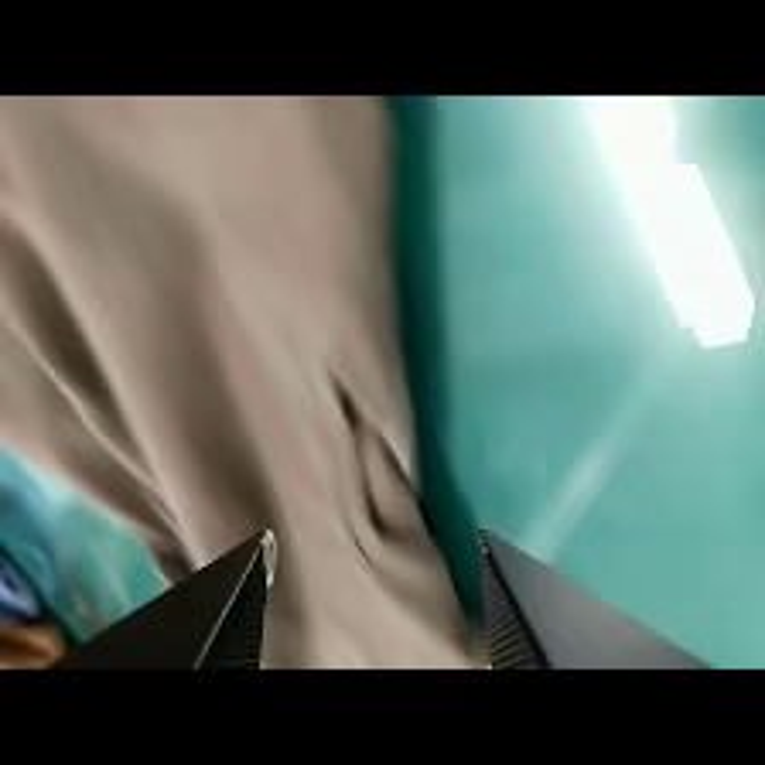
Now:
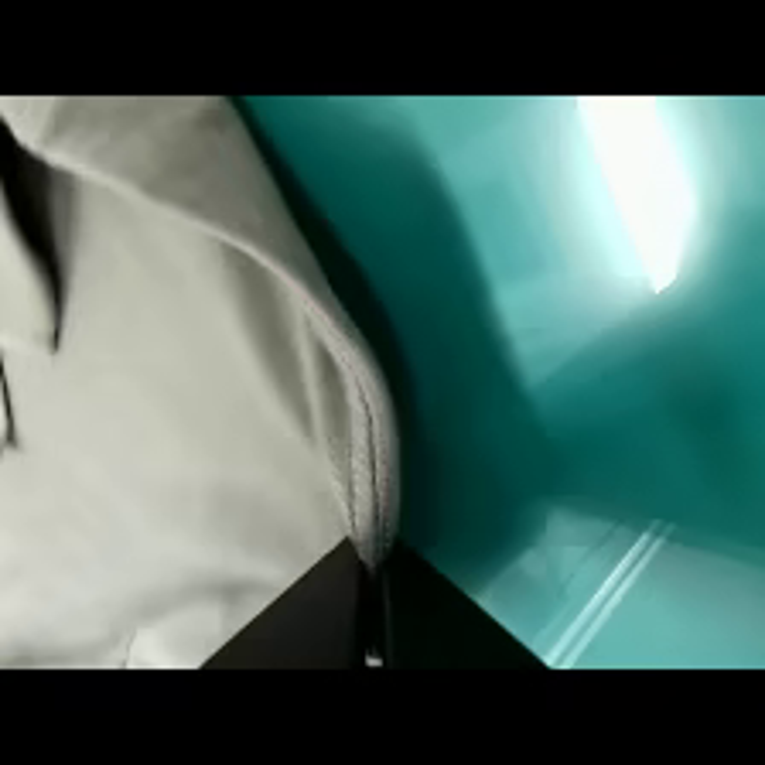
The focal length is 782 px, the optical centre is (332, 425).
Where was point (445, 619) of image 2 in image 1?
on the gripper
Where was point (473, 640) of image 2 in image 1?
on the gripper
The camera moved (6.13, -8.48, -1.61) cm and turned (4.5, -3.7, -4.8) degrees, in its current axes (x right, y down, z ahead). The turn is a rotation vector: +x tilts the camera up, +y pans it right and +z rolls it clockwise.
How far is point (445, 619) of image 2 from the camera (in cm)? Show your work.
Match in image 1: it moves with the camera, so can't triangulate
Depth by eye ≈ 14.2 cm
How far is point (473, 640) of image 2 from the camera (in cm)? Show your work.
Match in image 1: it moves with the camera, so can't triangulate
Depth by eye ≈ 13.4 cm
